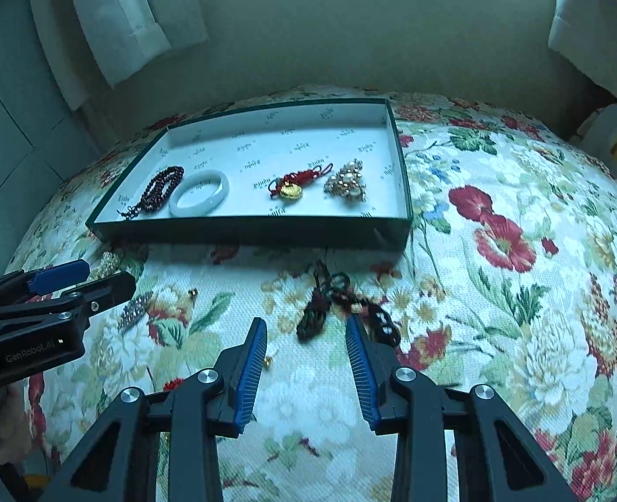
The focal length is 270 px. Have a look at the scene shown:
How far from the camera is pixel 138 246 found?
240 mm

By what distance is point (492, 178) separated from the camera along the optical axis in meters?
0.23

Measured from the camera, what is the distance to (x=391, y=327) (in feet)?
0.47

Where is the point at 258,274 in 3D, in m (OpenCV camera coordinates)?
(-0.037, 0.018, 0.197)

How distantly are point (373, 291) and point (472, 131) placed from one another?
28.6cm

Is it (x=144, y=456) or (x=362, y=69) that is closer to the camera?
(x=144, y=456)

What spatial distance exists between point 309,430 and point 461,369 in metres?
0.10

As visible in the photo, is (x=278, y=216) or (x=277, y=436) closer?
(x=277, y=436)

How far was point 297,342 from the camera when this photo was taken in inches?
6.36

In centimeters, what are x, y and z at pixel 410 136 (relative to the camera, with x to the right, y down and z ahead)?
(12.4, -13.9, 29.0)

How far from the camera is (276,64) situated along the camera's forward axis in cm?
47.9

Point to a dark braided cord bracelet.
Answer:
(312, 316)

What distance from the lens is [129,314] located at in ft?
0.59

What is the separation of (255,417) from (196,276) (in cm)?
12.0

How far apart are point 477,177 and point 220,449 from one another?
31.9 cm

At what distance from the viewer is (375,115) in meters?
0.30

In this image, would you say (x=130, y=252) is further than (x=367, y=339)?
Yes

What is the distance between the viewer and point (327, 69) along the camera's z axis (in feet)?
1.57
